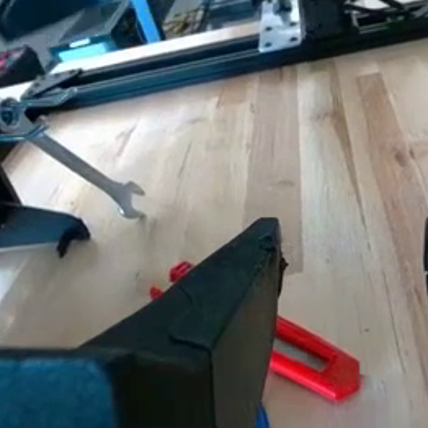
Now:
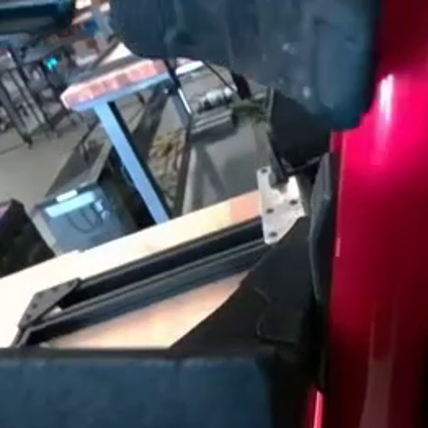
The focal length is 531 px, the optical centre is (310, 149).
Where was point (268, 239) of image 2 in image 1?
[262, 48]
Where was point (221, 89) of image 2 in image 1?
out of view
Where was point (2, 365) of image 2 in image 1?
on the gripper
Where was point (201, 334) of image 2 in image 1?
on the gripper
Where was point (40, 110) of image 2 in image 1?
out of view
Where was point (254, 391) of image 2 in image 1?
on the gripper
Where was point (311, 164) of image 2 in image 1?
out of view
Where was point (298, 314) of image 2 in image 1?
on the gripper
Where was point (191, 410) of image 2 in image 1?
on the gripper
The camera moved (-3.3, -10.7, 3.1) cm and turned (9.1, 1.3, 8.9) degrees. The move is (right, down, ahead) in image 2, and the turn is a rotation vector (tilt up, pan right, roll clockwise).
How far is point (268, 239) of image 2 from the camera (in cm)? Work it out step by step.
In image 1: (262, 48)
Lens distortion: small
With the camera's turn undone = (262, 48) rotated by (-9.1, -1.3, -8.9) degrees = (242, 142)
Parallax in y = 142 − 239 = -97 px
Pixels from centre = 142 − 149 = -7 px
Depth = (focal length × move down − pixels from centre × move ahead) ÷ parallax = (531 × (-10.7) − (-7) × 3.1) ÷ (-97) = (-5681.7 − (-21.7)) ÷ (-97) = -5660 ÷ (-97) = 58.4 cm
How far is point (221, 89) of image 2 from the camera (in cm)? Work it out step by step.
In image 1: out of view, so can't triangulate
Depth by eye ≈ 353.8 cm
